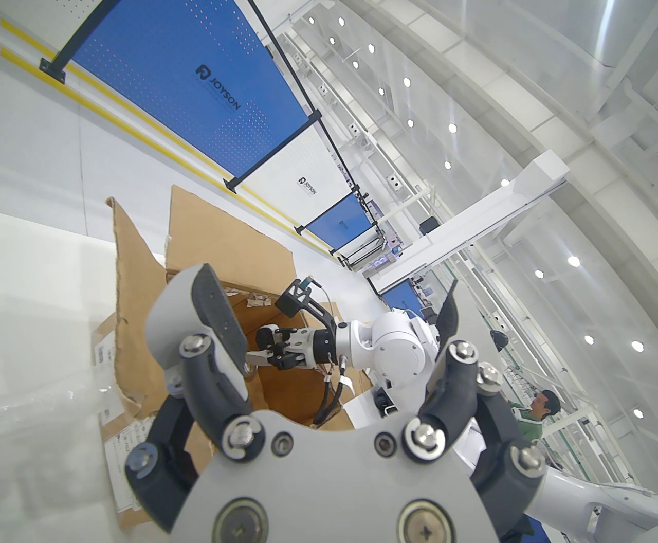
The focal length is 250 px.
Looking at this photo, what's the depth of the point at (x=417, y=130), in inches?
274.9in.

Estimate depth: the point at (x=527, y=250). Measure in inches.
240.8in.

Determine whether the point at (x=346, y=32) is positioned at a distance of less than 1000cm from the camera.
Yes.

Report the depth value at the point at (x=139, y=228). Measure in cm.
127.6cm.

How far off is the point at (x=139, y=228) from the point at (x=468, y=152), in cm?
698.4cm.

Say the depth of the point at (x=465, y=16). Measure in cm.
488.1cm.

